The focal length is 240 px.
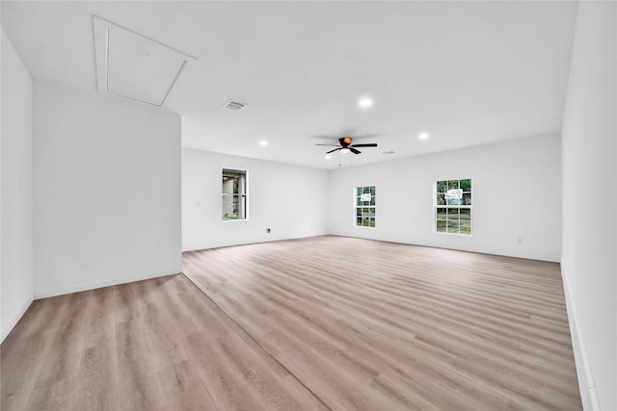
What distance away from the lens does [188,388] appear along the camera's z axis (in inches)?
59.4

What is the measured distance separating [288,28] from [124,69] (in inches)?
78.3

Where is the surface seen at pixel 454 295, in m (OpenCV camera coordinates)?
(1.87, 1.16, 3.03)

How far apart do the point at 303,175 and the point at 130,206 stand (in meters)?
5.95

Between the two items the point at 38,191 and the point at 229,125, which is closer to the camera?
the point at 38,191

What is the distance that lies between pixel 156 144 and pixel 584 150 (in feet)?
15.8

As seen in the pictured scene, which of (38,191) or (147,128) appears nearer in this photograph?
(38,191)

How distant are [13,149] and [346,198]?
8016 millimetres

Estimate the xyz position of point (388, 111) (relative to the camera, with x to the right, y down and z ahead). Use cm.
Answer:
(125, -148, 371)

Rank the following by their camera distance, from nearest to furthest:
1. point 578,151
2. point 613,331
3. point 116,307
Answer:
point 613,331 → point 578,151 → point 116,307

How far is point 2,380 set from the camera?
1.56m

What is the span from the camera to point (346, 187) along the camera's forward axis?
9.03 m

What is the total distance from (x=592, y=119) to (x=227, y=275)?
4.29 meters

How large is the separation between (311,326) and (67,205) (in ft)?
11.3

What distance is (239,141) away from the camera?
5.49m

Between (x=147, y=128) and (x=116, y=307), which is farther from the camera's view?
(x=147, y=128)

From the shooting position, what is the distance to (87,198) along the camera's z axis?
3170 millimetres

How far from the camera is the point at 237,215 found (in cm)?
747

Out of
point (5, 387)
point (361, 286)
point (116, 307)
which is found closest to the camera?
point (5, 387)

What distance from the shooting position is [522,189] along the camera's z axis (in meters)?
5.25

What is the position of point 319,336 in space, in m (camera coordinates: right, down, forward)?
(0.10, 1.16, 2.10)

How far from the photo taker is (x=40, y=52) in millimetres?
2355

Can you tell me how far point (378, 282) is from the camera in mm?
3564
